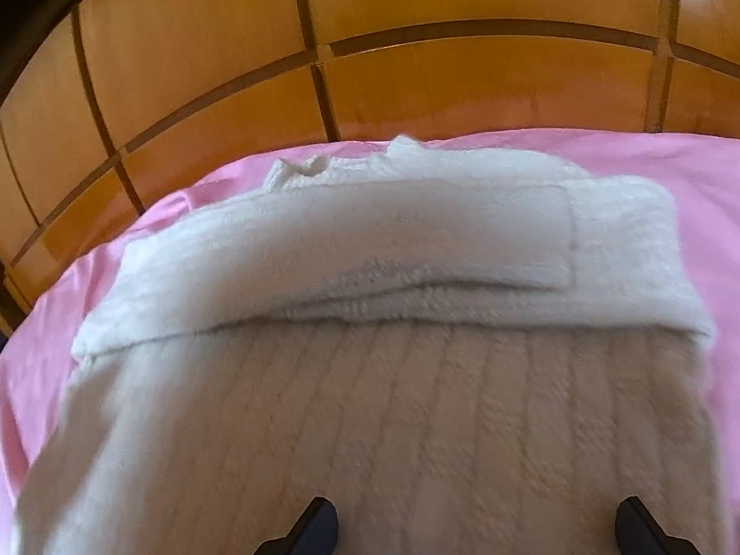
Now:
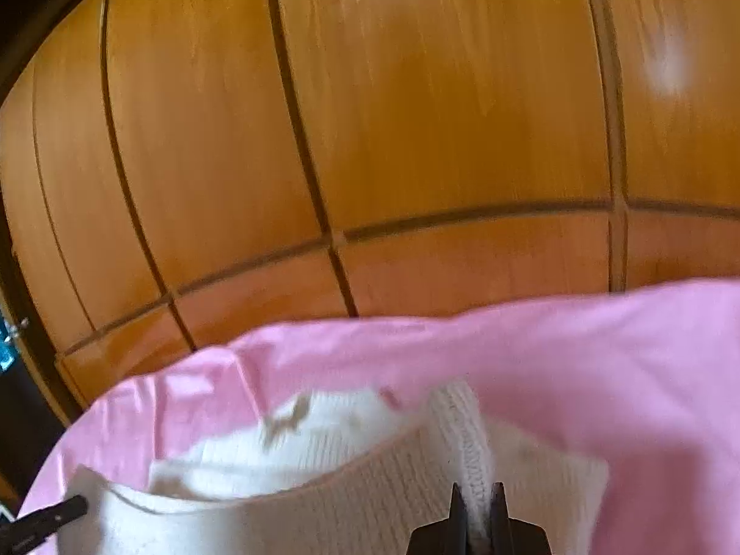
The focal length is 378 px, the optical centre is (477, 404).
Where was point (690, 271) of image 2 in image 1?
[732, 135]
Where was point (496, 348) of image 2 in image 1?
hidden
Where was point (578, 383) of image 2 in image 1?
hidden
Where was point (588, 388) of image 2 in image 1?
hidden
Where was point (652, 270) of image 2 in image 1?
[694, 123]
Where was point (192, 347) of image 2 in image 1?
[140, 210]
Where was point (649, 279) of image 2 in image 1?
[689, 131]
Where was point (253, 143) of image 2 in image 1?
out of view
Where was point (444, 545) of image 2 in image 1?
on the gripper
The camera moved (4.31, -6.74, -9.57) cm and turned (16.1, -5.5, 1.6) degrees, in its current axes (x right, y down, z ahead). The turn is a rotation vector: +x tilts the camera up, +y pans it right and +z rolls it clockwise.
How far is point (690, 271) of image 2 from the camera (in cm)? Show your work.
Match in image 1: (732, 135)
Lens distortion: too large to triangulate
Depth ≈ 44.2 cm
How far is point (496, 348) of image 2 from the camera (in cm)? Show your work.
Match in image 1: hidden, so can't triangulate
Depth ≈ 41.2 cm
